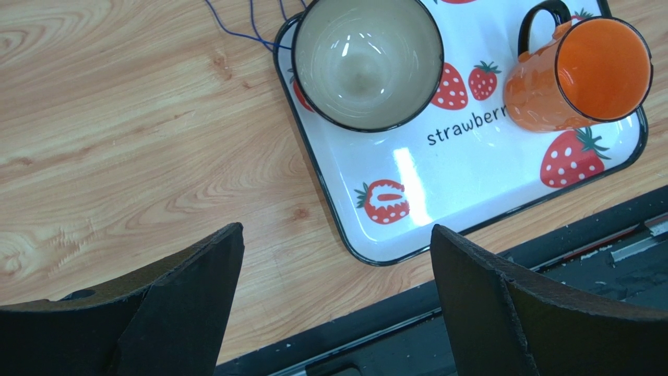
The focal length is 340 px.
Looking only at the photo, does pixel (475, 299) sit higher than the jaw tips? no
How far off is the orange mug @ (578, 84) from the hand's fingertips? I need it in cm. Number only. 34.2
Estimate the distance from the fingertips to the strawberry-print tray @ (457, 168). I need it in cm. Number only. 25.1
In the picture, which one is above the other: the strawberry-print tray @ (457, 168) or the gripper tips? the strawberry-print tray @ (457, 168)
